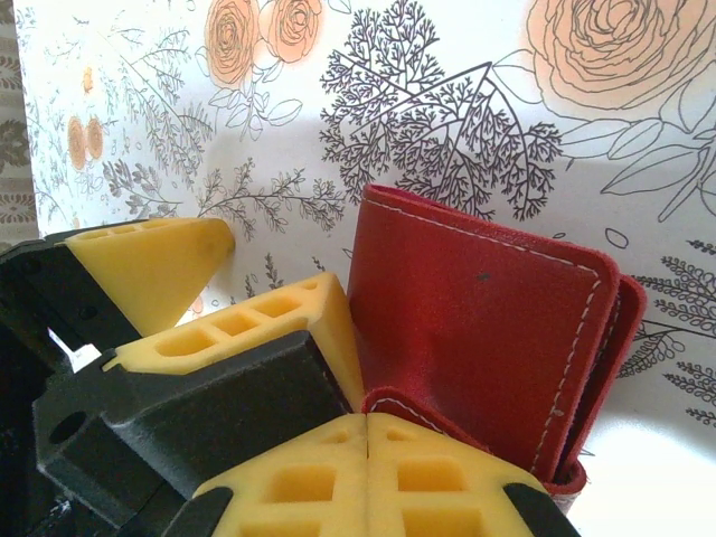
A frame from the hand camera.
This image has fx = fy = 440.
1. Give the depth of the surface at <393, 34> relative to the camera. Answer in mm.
It's about 126 mm away.
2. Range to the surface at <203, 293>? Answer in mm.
The camera is 224 mm from the surface at <203, 293>.
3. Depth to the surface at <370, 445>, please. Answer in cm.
The depth is 7.5 cm.
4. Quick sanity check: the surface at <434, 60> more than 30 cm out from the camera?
no
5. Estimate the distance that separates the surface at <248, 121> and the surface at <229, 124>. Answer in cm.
Close to 1.4 cm.
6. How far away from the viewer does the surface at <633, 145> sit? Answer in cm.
Estimated at 9.0 cm.
